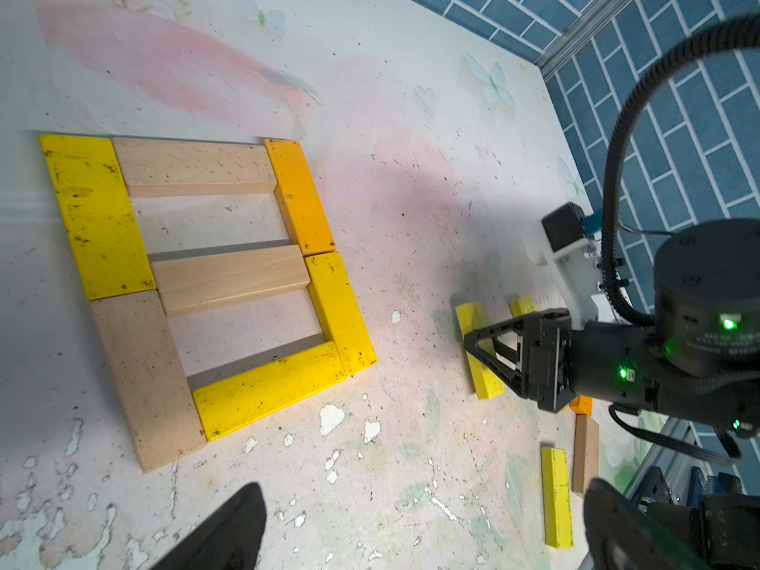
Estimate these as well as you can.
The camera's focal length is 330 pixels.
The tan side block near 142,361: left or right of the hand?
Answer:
Left.
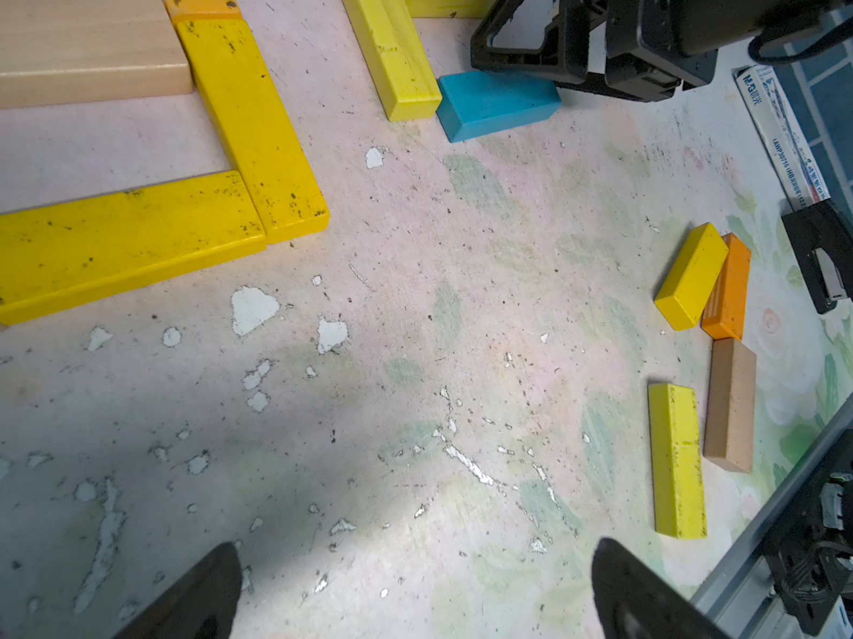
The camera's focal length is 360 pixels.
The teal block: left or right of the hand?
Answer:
Right.
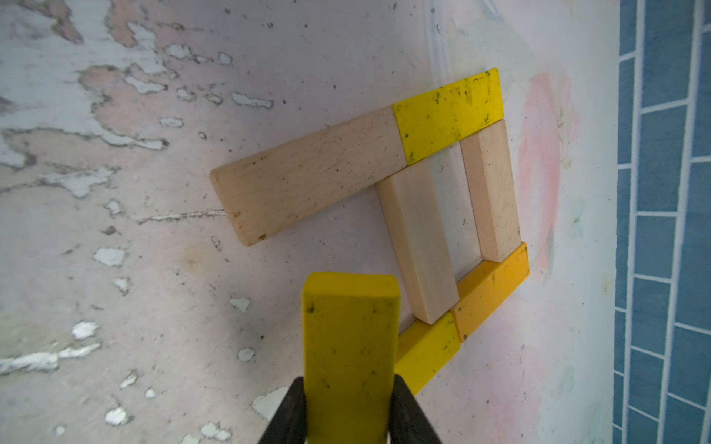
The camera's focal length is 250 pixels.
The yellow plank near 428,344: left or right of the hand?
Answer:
Right.
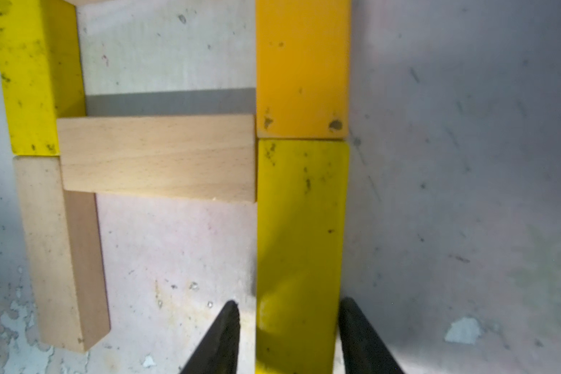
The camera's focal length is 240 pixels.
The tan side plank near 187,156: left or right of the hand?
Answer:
Left.
